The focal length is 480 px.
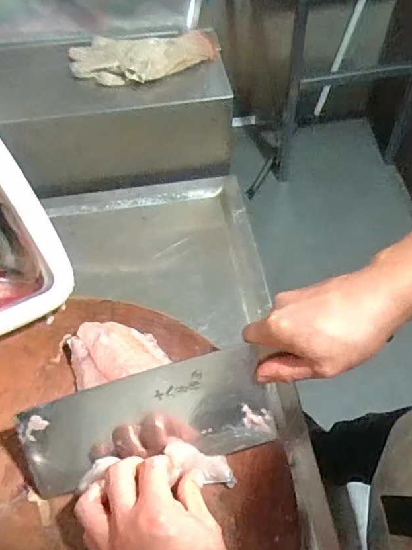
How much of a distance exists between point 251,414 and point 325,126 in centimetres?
186.2

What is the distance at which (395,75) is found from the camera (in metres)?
1.603

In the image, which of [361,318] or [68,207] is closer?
[361,318]

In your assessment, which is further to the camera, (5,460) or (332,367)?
(5,460)

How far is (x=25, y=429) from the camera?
0.387 meters

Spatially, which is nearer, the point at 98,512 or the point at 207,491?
the point at 98,512

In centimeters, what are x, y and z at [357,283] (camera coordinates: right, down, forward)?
(11.5, 0.7, 36.2)

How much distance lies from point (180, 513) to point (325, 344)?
159 mm

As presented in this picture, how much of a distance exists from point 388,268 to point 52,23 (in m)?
0.572

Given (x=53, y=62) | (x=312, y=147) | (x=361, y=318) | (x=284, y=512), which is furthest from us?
(x=312, y=147)

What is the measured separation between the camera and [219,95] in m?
0.630

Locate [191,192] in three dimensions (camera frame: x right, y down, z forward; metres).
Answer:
(-0.021, -0.120, 0.702)

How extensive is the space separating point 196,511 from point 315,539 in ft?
0.578

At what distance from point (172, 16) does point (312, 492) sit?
64.2cm

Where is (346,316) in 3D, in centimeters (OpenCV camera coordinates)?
(10.4, 3.1, 35.4)

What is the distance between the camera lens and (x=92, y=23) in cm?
66.8

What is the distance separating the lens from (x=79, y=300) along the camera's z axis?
50.4 centimetres

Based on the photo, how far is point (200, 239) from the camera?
0.667 meters

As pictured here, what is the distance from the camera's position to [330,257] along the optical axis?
6.311 feet

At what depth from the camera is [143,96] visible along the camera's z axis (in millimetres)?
623

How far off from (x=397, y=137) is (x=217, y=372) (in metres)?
1.686

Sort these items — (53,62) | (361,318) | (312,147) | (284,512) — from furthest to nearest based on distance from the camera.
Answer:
(312,147) > (53,62) > (284,512) > (361,318)

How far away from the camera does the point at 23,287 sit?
0.554 m
